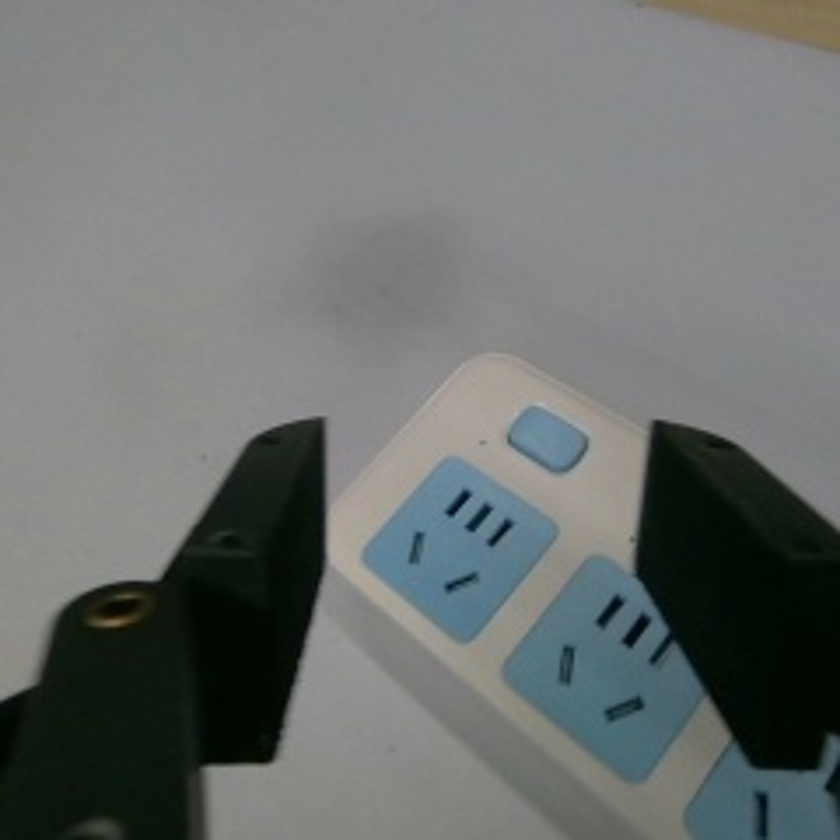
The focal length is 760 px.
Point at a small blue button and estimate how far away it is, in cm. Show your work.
Location: (547, 435)
Opposite edges: (519, 420), (578, 459)
Size in the image = √((578 - 519)² + (459 - 420)²) = 71 px
Real size ≈ 1.7 cm
Distance = focal length · real size / size in the image = 760 · 1.7 / 71 = 18.2 cm
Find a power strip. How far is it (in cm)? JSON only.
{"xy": [488, 600], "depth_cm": 16.4}
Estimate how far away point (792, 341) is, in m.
0.208
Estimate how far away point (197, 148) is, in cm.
31.8
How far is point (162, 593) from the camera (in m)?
0.069
